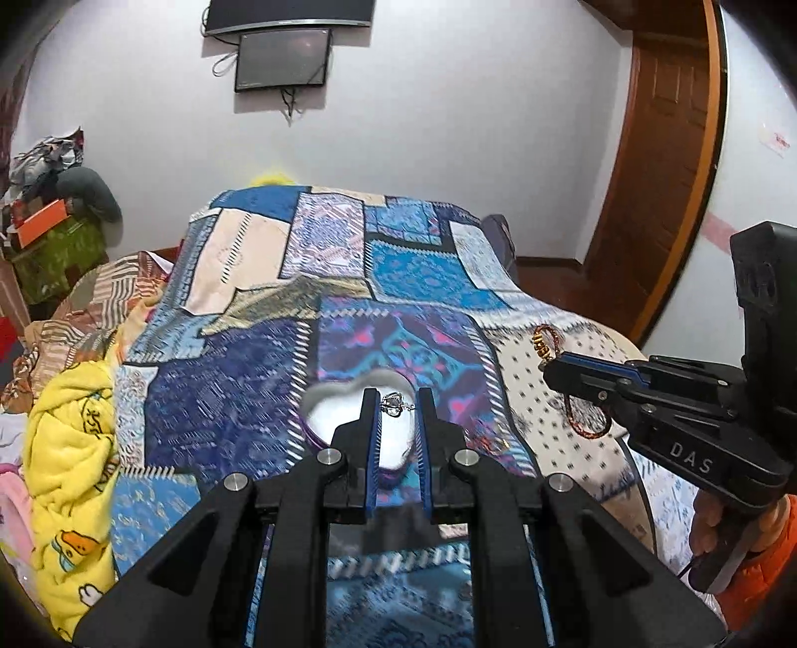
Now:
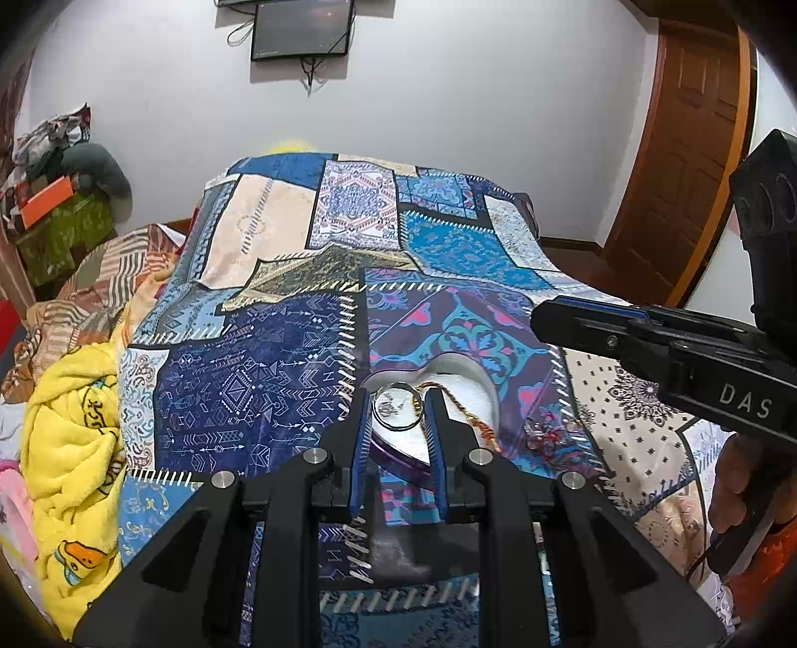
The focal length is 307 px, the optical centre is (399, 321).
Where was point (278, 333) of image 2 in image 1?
[245, 353]
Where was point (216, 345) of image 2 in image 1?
[196, 363]
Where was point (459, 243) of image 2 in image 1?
[421, 268]
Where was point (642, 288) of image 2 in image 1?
[621, 301]
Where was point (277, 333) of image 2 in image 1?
[244, 353]
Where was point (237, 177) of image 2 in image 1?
[218, 211]
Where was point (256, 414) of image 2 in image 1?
[225, 418]
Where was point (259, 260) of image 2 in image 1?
[237, 289]
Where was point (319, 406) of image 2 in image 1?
[274, 412]
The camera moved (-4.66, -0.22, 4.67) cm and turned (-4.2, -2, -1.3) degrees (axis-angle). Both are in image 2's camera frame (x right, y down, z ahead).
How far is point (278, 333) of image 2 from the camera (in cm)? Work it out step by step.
In image 1: (245, 353)
Lens distortion: too large to triangulate
Depth ~ 25.4 cm
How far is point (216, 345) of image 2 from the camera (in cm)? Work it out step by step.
In image 1: (196, 363)
Lens distortion: too large to triangulate
Depth ~ 25.7 cm
